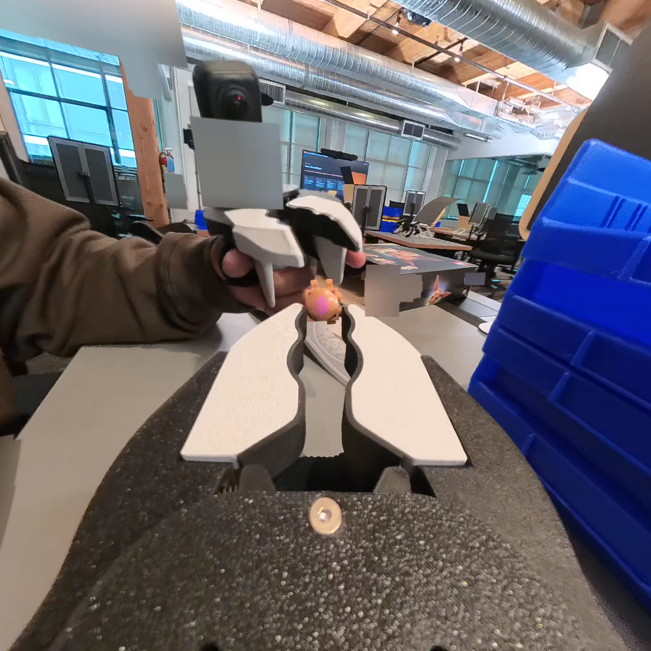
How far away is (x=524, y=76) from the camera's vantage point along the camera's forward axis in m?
4.419

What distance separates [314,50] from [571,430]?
5400 mm

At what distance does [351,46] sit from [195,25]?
2.096m

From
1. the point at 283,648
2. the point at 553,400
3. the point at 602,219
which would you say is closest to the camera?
the point at 283,648

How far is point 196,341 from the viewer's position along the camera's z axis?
339mm

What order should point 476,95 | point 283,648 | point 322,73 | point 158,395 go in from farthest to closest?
point 476,95
point 322,73
point 158,395
point 283,648

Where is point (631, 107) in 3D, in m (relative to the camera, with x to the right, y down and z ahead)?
(0.454, -0.324, 0.406)

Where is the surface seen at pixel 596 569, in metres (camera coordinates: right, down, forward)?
(0.157, 0.142, 0.159)

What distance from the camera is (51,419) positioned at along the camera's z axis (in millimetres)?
213

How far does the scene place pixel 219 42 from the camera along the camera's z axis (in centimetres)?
389.5

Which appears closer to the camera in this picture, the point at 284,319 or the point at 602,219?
the point at 284,319

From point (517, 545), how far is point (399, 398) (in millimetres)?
37

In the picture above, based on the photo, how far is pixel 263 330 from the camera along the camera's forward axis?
0.348ft

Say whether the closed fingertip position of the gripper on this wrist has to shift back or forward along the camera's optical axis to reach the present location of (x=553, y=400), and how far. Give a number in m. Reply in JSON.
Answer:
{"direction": "forward", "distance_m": 0.024}

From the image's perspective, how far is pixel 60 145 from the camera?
4.621 ft

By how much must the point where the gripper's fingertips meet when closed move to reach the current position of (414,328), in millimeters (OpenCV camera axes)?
(146, 14, 302)

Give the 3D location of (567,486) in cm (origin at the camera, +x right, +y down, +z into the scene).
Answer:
(14.4, 9.6, 16.3)

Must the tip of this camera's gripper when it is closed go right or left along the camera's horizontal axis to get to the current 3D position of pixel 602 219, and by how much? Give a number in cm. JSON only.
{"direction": "right", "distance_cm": 19.4}

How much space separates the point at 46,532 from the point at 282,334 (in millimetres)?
177

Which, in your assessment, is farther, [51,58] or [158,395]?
[51,58]

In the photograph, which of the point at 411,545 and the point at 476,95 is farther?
the point at 476,95

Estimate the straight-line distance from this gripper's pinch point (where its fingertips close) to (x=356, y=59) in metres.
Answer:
5.562

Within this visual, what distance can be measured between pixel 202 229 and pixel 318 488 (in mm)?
2025

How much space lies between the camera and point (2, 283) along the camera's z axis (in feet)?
0.832

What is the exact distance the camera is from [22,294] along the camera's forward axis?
10.73 inches

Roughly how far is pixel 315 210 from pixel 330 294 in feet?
0.252

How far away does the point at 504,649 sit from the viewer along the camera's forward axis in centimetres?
3.7
